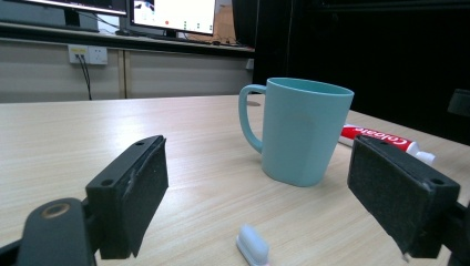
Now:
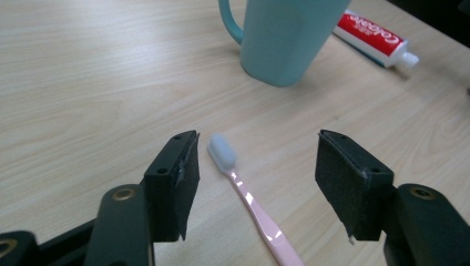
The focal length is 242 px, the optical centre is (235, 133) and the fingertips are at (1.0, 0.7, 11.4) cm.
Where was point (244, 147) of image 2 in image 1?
[276, 243]
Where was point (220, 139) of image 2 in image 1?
[249, 230]
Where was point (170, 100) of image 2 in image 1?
[197, 200]
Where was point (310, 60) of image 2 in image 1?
[328, 160]
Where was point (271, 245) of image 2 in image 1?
out of view
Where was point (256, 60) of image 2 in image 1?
[276, 162]
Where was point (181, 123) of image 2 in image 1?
[208, 220]
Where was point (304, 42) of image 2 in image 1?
[318, 141]
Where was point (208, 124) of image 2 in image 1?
[236, 221]
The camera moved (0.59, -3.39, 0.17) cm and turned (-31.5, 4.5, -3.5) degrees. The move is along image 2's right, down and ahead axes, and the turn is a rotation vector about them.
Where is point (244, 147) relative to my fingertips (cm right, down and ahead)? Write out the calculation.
Same point in image 1: (276, 243)
Lens distortion: small
Corrected for the turn = (276, 243) rotated by (31.5, -4.5, 3.5) degrees = (251, 104)
Parallax in y = 104 - 147 = -43 px
Pixels from centre = 104 - 133 = -29 px
Depth = (focal length * move down - pixels from centre * move ahead) / parallax = (242 * (-3.39) - (-29) * 0.17) / (-43) = (-820.38 - (-4.93)) / (-43) = -815.45 / (-43) = 19.0 cm
Right of the camera = (x - centre x) * depth / focal length = (244 - 235) * 19.0 / 242 = 0.7 cm
Down from the camera = (y - centre y) * depth / focal length = (147 - 133) * 19.0 / 242 = 1.1 cm
From the fingertips = (right, down, depth) - fingertips = (0.7, 1.1, 19.0) - (1.0, 0.7, 11.4) = (-0.3, 0.4, 7.6) cm
Would closing now pinch that exact spot? no
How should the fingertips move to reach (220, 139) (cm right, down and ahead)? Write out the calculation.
Same point in image 1: (249, 230)
Lens distortion: small
Corrected for the turn = (249, 230) rotated by (31.5, -4.5, 3.5) degrees = (228, 92)
Parallax in y = 92 - 139 = -47 px
Pixels from centre = 92 - 133 = -41 px
Depth = (focal length * move down - pixels from centre * move ahead) / parallax = (242 * (-3.39) - (-41) * 0.17) / (-47) = (-820.38 - (-6.97)) / (-47) = -813.41 / (-47) = 17.3 cm
Right of the camera = (x - centre x) * depth / focal length = (220 - 235) * 17.3 / 242 = -1.1 cm
Down from the camera = (y - centre y) * depth / focal length = (139 - 133) * 17.3 / 242 = 0.4 cm
From the fingertips = (right, down, depth) - fingertips = (-1.1, 0.4, 17.3) - (1.0, 0.7, 11.4) = (-2.1, -0.3, 5.9) cm
Would closing now pinch that exact spot? no
